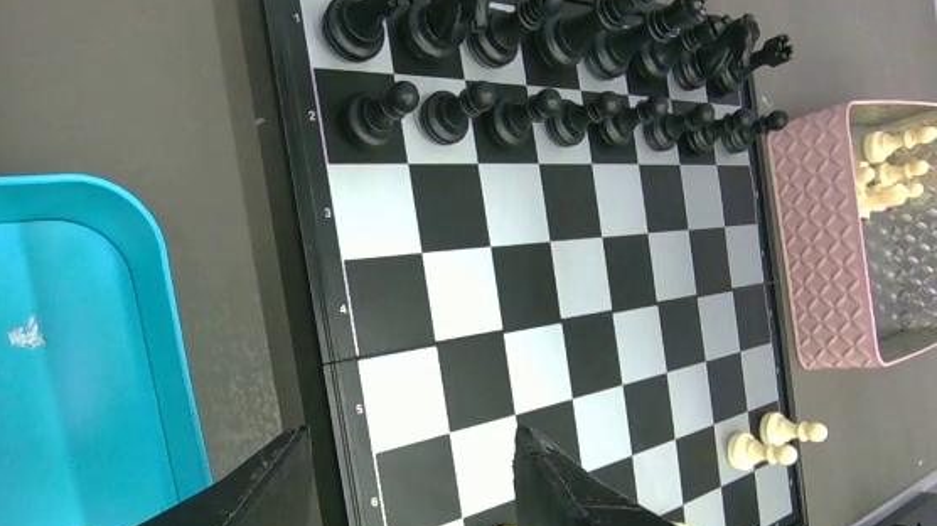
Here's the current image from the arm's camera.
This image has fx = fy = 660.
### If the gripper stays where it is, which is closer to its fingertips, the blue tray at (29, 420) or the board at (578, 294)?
blue tray

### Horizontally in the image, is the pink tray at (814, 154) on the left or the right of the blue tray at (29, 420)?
right

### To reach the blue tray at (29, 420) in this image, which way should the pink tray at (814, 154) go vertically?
down

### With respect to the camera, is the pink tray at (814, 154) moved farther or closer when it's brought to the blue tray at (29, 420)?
closer

